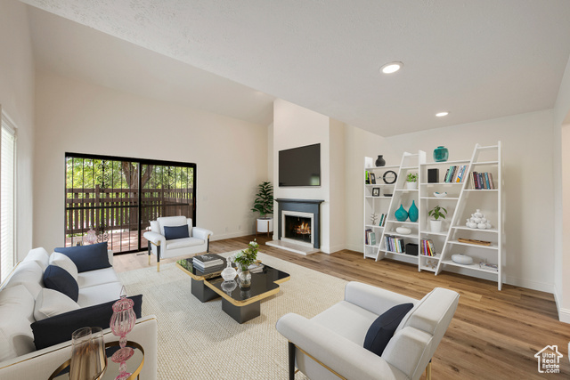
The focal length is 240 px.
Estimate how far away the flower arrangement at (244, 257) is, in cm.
258.1
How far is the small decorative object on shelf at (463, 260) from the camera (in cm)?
342.4
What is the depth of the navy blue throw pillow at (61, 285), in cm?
186.5
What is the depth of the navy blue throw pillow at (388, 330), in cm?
123.8
